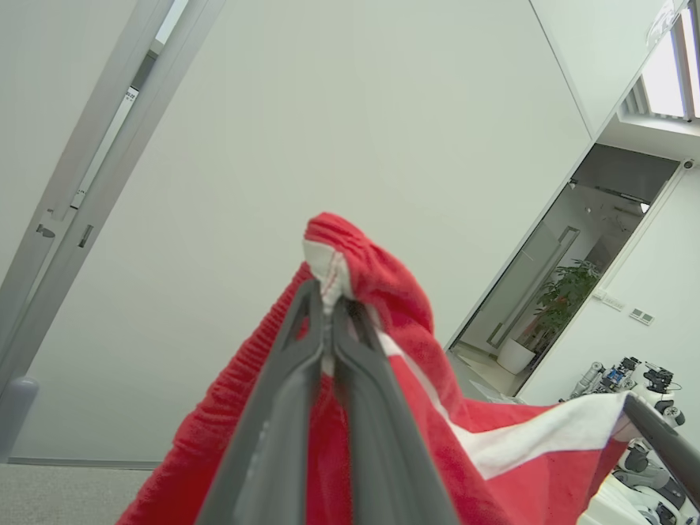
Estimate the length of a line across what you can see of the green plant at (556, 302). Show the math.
Physical size ~ 112.1 cm
Opposite edges: (524, 347), (587, 260)
Size in the image = sqrt((587 - 524)**2 + (347 - 260)**2) = 107 px
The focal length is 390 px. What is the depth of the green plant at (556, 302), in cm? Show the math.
Depth = focal length * physical size / size in the image = 390 * 112.1 / 107 = 408.6 cm
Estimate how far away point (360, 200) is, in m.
0.73
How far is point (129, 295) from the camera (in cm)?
58.2
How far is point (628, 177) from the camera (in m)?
3.45
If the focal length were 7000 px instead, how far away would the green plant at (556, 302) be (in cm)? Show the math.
Depth = focal length * physical size / size in the image = 7000 * 112.1 / 107 = 7333.6 cm
